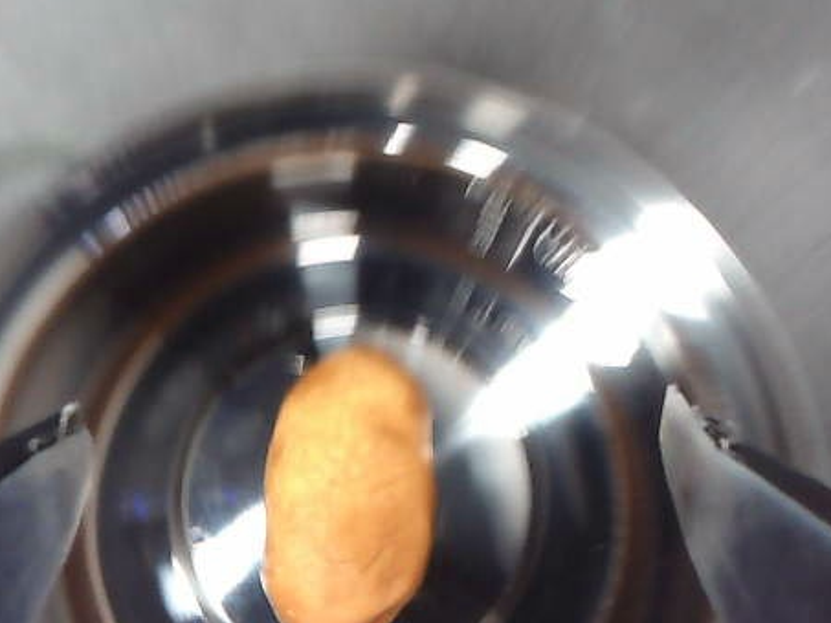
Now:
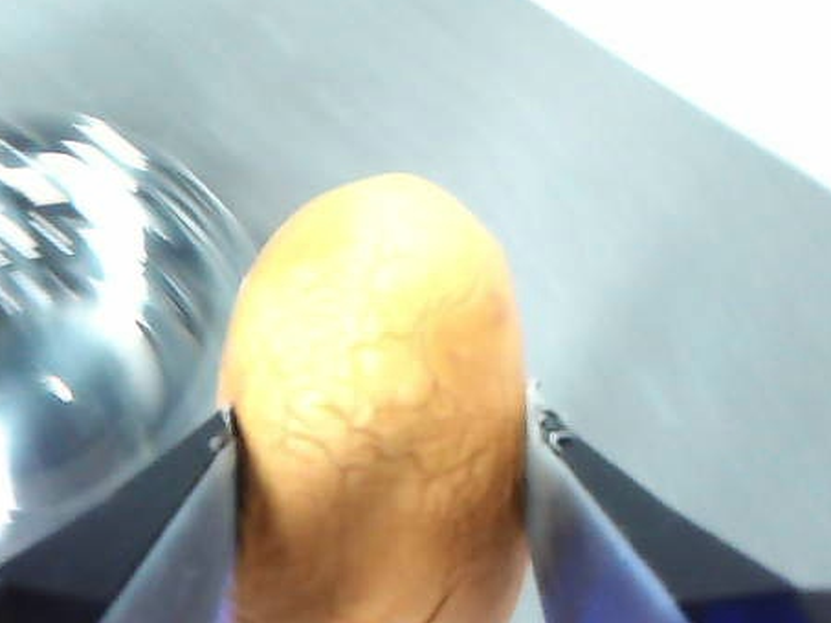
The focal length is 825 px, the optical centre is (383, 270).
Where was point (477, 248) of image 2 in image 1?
moved
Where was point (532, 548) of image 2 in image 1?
moved
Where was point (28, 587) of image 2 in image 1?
on the gripper
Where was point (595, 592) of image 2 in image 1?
on the gripper
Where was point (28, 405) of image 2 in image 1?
hidden
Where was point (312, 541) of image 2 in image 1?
moved
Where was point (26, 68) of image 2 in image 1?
out of view
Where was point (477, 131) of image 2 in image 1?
out of view
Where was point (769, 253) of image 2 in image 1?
out of view
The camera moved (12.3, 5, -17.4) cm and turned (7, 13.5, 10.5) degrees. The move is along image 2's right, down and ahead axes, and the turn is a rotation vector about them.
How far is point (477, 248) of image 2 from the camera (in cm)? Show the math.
Match in image 1: it moved, so can't triangulate
Depth ≈ 13.1 cm
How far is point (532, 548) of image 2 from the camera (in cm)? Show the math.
Match in image 1: it moved, so can't triangulate
Depth ≈ 13.0 cm
